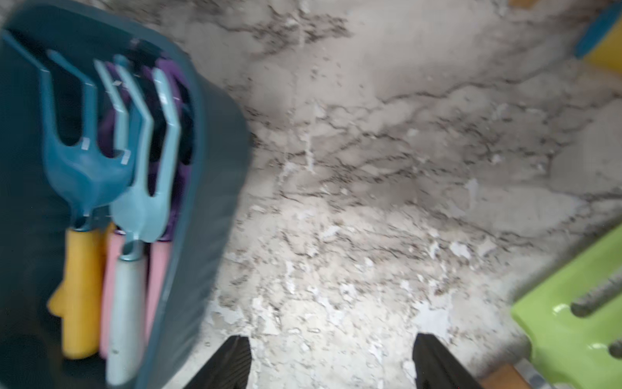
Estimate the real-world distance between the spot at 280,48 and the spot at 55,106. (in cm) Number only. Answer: 14.5
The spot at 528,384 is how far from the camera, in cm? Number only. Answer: 13.4
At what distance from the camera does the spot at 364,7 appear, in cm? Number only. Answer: 16.7
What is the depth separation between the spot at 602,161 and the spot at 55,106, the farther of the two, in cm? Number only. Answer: 3.8
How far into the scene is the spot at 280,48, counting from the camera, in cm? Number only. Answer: 18.5
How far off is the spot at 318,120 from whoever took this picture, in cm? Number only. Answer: 17.9
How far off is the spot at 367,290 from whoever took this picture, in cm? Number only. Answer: 17.4
